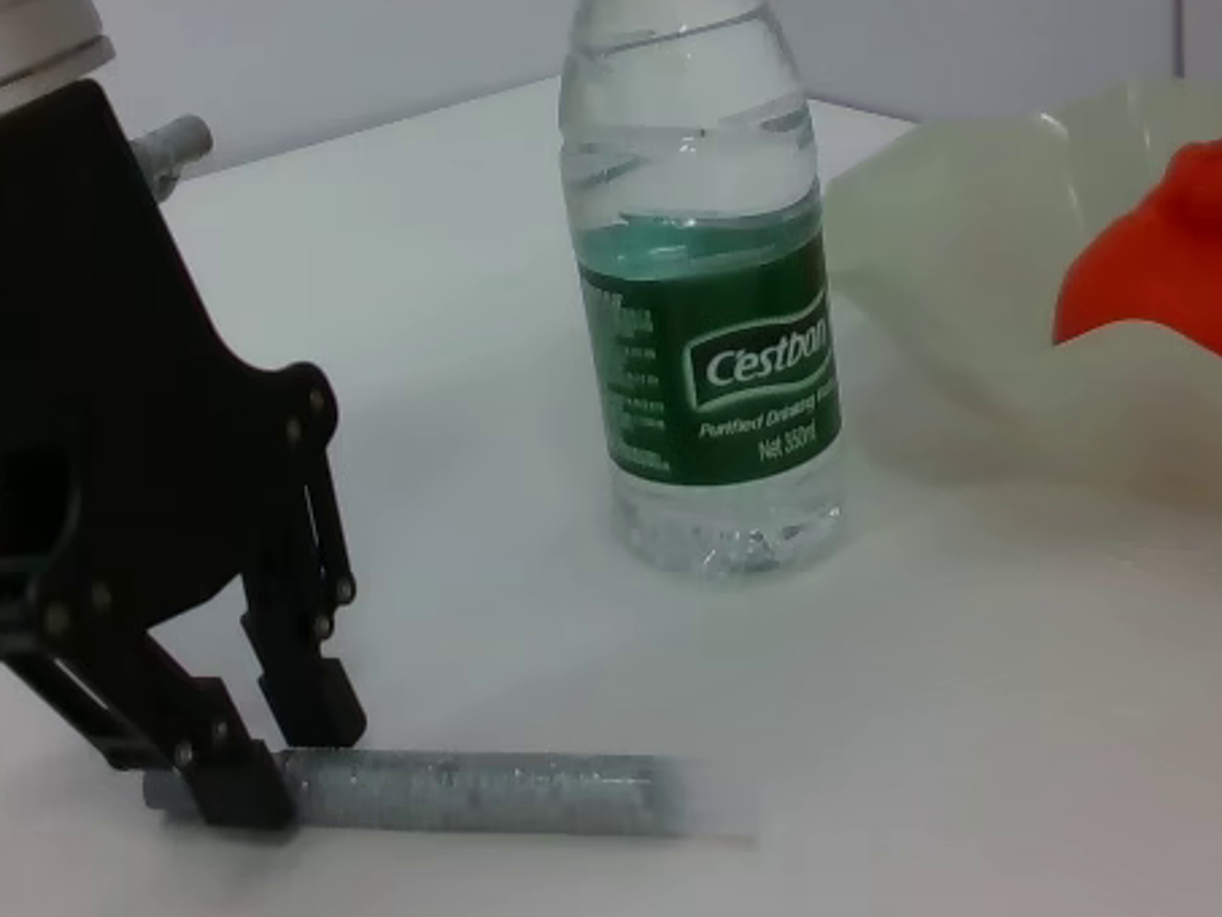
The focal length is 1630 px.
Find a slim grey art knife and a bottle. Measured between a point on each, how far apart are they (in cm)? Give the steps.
Slim grey art knife: pixel (470, 794), depth: about 34.8 cm
Bottle: pixel (716, 249), depth: about 37.1 cm
Offset in the image plane: about 13.0 cm
Depth offset = 37.1 - 34.8 = 2.3 cm
Total distance = sqrt(offset in the image plane^2 + depth offset^2) = sqrt(13.0^2 + 2.3^2) = 13.2 cm
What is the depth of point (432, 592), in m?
0.43
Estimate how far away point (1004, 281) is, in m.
0.52
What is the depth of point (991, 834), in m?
0.32
